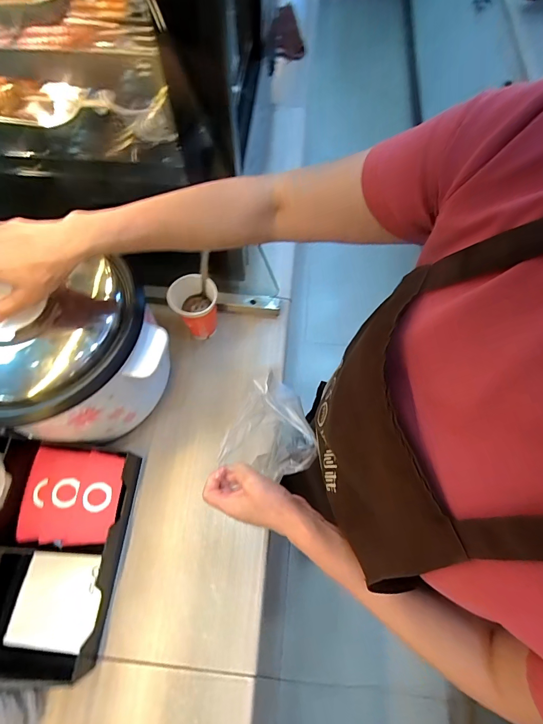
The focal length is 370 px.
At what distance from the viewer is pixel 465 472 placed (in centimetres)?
21.1

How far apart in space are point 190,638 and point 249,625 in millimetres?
84

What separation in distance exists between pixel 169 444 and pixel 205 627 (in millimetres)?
267

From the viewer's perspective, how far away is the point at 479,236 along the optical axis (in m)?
0.243

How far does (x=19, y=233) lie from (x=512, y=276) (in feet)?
1.390

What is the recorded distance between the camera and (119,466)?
55.0cm

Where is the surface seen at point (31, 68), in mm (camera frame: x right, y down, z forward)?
(-267, -326, 406)

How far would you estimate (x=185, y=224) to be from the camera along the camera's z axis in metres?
0.384

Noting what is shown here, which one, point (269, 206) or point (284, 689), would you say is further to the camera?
point (284, 689)

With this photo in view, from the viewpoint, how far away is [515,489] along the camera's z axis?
0.192m

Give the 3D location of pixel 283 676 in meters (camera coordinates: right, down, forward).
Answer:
(0.038, 0.993, 1.153)

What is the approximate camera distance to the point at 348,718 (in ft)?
3.737

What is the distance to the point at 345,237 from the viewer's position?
377mm

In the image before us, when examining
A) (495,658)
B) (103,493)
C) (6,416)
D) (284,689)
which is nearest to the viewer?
(495,658)

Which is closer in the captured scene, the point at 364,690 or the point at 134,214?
the point at 134,214

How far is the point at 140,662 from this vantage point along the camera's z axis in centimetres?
49.6

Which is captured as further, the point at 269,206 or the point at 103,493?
the point at 103,493

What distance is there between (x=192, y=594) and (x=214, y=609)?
3.8 centimetres

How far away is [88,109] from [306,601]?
1.423 m

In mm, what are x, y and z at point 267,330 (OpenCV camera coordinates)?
(-8, -60, 699)

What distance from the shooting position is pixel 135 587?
20.69 inches

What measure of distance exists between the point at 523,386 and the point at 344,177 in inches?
10.02

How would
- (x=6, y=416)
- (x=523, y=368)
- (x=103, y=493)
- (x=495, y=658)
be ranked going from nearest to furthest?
1. (x=523, y=368)
2. (x=495, y=658)
3. (x=6, y=416)
4. (x=103, y=493)
